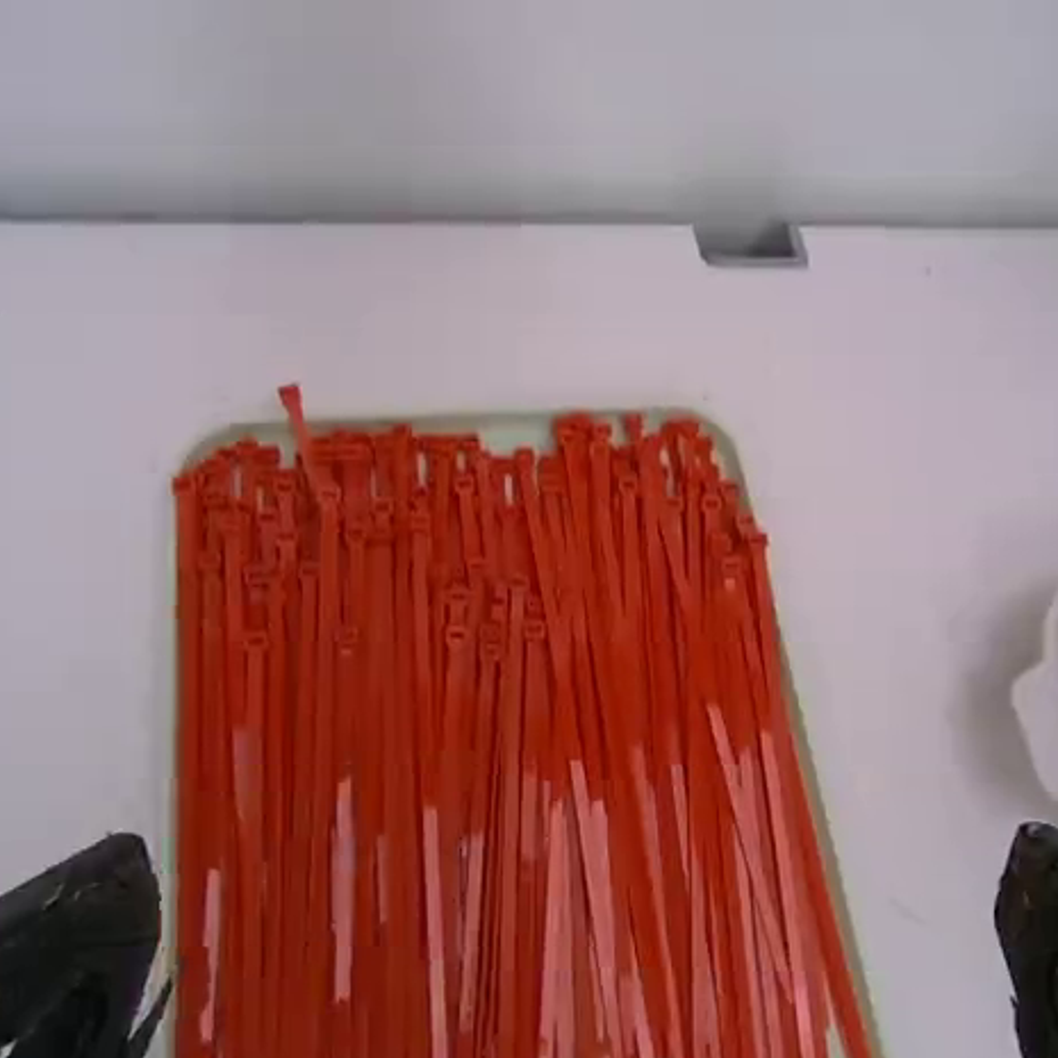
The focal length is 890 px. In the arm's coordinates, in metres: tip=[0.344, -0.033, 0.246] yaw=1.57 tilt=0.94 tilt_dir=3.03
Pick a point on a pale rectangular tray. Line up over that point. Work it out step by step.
Pale rectangular tray: at (813, 774)
Where the gripper would land: (469, 970)
Error right in the image ≈ 0.145 m
Error up in the image ≈ 0.079 m
Image right, in the arm's axes = (cos(yaw), sin(yaw)) = (cos(1.57), sin(1.57)) = (0.001, 1.000)
Image up, in the arm's axes = (-sin(yaw), cos(yaw)) = (-1.000, 0.001)
Move = error right × image right + error up × image up = 0.145 × (0.001, 1.000) + 0.079 × (-1.000, 0.001) = (-0.079, 0.145) m
Target = tip + move = (0.344, -0.033) + (-0.079, 0.145) = (0.265, 0.112) m
Distance to move = √((-0.079)² + 0.145²) = 0.165 m
Lined up to begin with (within 0.02 m)? 0.165 ≥ 0.02, so no
